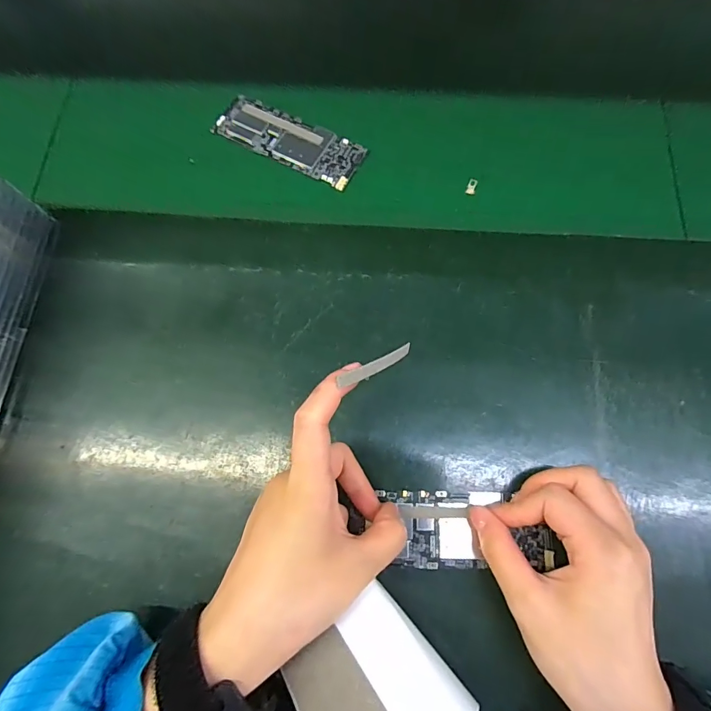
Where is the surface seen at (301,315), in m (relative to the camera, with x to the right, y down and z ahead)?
(-0.037, -0.028, 0.293)

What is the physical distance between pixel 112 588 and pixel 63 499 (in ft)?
0.226

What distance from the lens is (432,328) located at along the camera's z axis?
0.283m

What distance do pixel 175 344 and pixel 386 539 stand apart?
0.195 metres

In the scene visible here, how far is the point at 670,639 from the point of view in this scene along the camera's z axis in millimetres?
218

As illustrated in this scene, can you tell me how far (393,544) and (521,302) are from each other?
18.0cm

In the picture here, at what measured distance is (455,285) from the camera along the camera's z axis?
289 mm

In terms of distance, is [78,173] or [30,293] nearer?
[30,293]

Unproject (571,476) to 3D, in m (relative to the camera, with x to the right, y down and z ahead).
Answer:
(0.121, 0.068, 0.219)

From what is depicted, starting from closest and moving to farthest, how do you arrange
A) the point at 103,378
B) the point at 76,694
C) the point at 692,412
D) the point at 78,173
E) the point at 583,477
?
the point at 76,694, the point at 583,477, the point at 692,412, the point at 103,378, the point at 78,173

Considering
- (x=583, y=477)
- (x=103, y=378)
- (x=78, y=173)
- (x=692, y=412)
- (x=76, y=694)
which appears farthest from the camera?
(x=78, y=173)

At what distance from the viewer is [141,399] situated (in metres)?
0.286

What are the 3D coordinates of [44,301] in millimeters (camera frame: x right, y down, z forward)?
(-221, -38, 311)

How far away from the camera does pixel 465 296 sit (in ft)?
0.941

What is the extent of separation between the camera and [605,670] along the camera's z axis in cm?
16.9

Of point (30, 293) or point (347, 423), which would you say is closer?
point (347, 423)

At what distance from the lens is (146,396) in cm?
28.6

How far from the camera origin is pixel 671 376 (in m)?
0.263

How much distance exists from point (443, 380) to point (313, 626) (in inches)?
6.29

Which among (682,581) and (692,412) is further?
(692,412)

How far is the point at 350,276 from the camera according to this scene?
297mm

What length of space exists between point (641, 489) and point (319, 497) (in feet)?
0.659

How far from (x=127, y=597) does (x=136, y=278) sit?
210 millimetres
